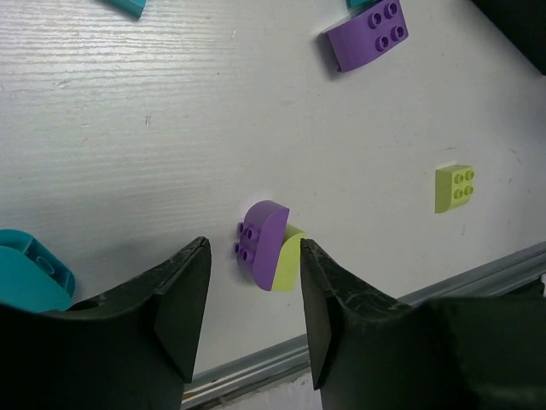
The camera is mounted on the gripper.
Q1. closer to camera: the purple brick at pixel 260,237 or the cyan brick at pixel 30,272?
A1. It's the cyan brick.

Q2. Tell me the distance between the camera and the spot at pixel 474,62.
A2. The camera is 33.8 centimetres from the spot at pixel 474,62.

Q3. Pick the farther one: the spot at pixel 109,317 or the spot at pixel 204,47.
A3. The spot at pixel 204,47 is more distant.

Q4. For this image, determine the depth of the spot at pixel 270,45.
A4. 24.0 centimetres or so.

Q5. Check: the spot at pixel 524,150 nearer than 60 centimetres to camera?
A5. Yes.

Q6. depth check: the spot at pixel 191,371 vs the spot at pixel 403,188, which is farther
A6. Farther: the spot at pixel 403,188

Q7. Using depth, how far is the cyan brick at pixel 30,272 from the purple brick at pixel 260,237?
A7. Estimated: 13.7 centimetres.

